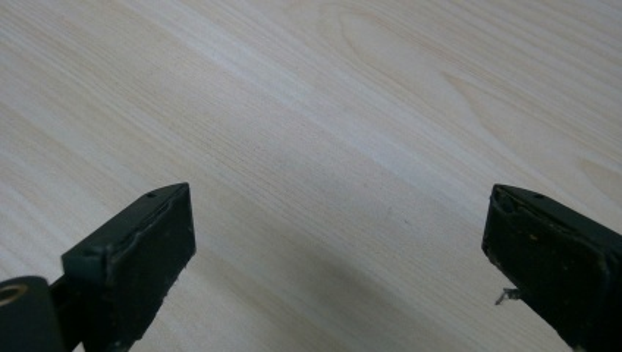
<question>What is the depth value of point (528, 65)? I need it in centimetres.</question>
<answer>18.9 cm</answer>
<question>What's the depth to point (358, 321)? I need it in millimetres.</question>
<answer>143 mm</answer>
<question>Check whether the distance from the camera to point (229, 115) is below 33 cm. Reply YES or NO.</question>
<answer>YES</answer>
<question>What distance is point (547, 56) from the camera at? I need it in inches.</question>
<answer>7.5 in</answer>
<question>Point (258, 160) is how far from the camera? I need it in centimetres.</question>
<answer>16.2 cm</answer>
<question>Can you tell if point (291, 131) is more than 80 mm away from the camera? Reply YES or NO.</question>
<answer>YES</answer>
